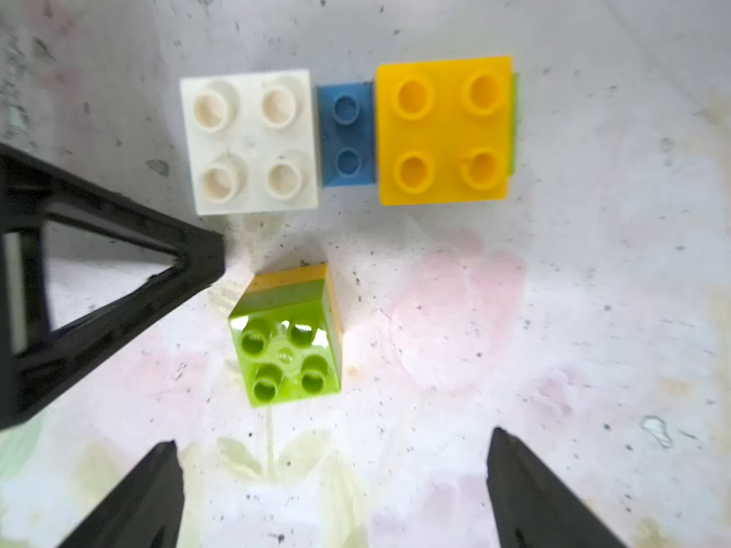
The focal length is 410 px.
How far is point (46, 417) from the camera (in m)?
0.190
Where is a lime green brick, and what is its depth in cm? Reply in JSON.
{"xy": [284, 320], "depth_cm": 13.1}
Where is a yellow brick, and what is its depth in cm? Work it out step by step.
Location: (441, 103)
Edges: (376, 133), (511, 128)
Apparent span = √((511 - 376)² + (133 - 128)²) = 135 px
Actual span ≈ 3.1 cm
Distance = focal length · actual span / apparent span = 410 · 3.1 / 135 = 9.4 cm
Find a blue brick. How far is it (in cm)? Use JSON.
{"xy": [352, 136], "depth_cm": 11.5}
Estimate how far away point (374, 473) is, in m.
0.188
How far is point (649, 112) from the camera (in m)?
0.150
